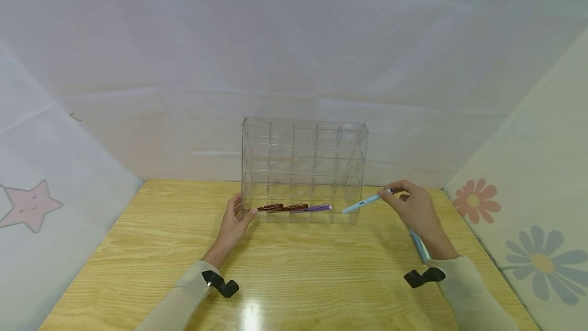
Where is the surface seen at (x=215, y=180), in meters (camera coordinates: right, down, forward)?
(-0.276, 0.056, 0.707)

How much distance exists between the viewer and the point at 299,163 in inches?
26.22

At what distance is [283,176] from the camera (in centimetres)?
67.4

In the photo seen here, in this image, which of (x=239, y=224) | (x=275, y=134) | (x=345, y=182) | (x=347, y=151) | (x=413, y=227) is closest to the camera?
(x=413, y=227)

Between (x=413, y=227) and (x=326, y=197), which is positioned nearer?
(x=413, y=227)

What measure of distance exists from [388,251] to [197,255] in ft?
1.567

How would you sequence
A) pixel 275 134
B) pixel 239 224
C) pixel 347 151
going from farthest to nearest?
pixel 347 151
pixel 275 134
pixel 239 224

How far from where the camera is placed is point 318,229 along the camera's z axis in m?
0.602

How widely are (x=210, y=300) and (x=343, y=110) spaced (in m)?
0.545

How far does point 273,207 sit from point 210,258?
7.00 inches

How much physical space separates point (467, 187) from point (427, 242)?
1.413ft

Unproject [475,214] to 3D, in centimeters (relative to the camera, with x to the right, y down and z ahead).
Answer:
(51.1, 16.2, 64.1)

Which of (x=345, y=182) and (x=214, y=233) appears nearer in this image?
(x=214, y=233)

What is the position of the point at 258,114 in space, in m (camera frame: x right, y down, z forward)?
(-0.101, -0.135, 0.525)

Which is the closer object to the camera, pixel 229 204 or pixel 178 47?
pixel 178 47

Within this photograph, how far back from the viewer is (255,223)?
0.597 m

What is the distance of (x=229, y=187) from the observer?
69.7cm

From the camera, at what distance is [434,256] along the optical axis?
0.370 meters

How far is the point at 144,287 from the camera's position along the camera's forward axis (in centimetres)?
46.1

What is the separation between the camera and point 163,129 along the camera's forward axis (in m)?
0.548

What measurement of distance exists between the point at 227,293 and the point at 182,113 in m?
0.442

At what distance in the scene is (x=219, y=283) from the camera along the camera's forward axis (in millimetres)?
414

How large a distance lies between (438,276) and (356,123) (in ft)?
1.269
